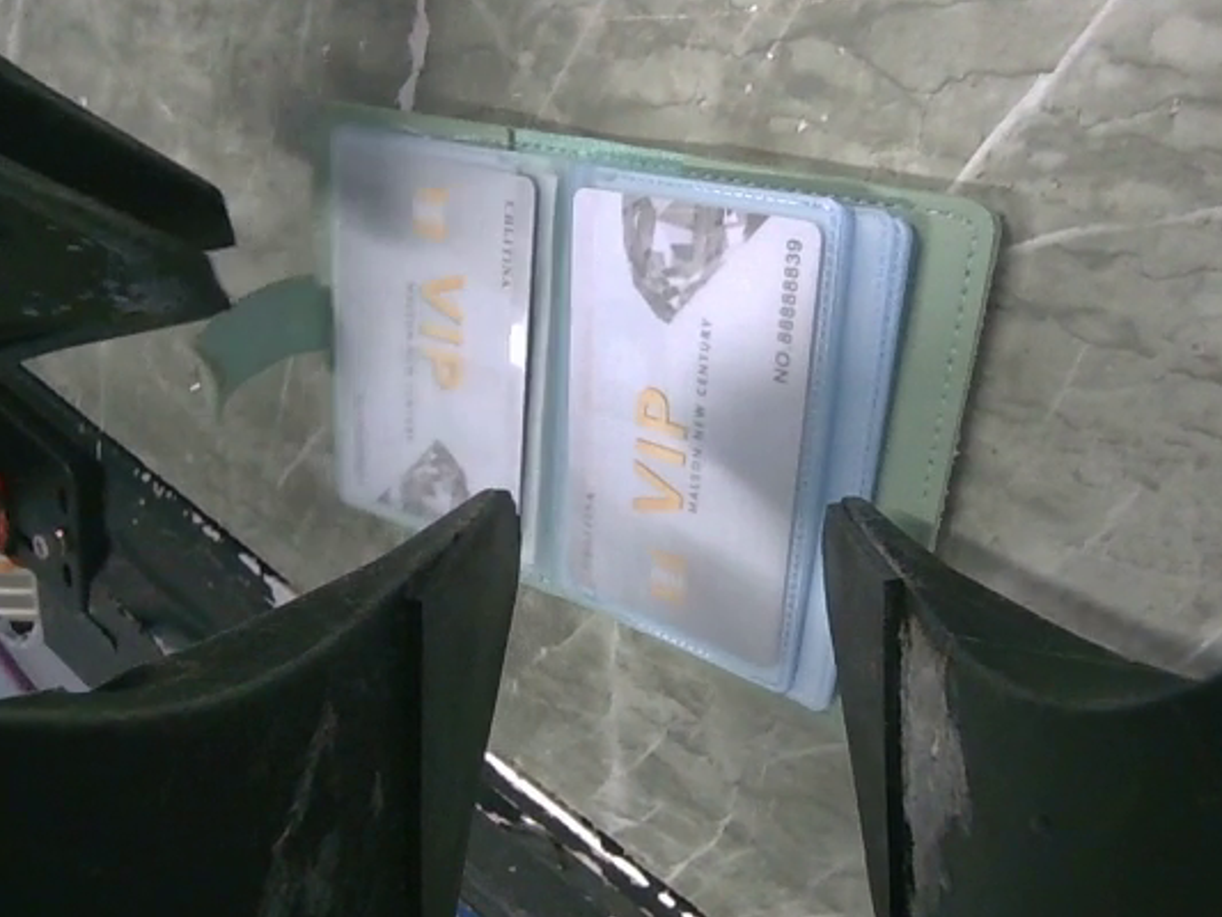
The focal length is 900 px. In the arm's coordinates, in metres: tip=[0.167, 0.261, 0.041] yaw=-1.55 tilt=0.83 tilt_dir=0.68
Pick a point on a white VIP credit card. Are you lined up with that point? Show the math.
White VIP credit card: pixel (695, 299)
Spot straight below the gripper: (747, 471)
Offset right in the picture ~ -0.011 m
Offset up in the picture ~ 0.030 m
Picture right, in the arm's axes = (cos(yaw), sin(yaw)) = (cos(-1.55), sin(-1.55)) = (0.021, -1.000)
Picture up, in the arm's axes = (-sin(yaw), cos(yaw)) = (1.000, 0.021)
Move = offset right * picture right + offset up * picture up = -0.011 * (0.021, -1.000) + 0.030 * (1.000, 0.021) = (0.030, 0.012) m
Goal = tip + move = (0.167, 0.261) + (0.030, 0.012) = (0.197, 0.273) m
Distance to move = sqrt(0.030**2 + 0.012**2) = 0.032 m
Lined up (within 0.02 m)? 0.032 >= 0.02, so no
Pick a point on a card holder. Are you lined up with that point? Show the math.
Card holder: pixel (645, 420)
Spot straight below the gripper: (747, 471)
Offset right in the picture ~ -0.024 m
Offset up in the picture ~ 0.005 m
Picture right, in the arm's axes = (cos(yaw), sin(yaw)) = (cos(-1.55), sin(-1.55)) = (0.021, -1.000)
Picture up, in the arm's axes = (-sin(yaw), cos(yaw)) = (1.000, 0.021)
Move = offset right * picture right + offset up * picture up = -0.024 * (0.021, -1.000) + 0.005 * (1.000, 0.021) = (0.004, 0.024) m
Goal = tip + move = (0.167, 0.261) + (0.004, 0.024) = (0.171, 0.285) m
Distance to move = sqrt(0.004**2 + 0.024**2) = 0.024 m
Lined up (within 0.02 m)? 0.024 >= 0.02, so no
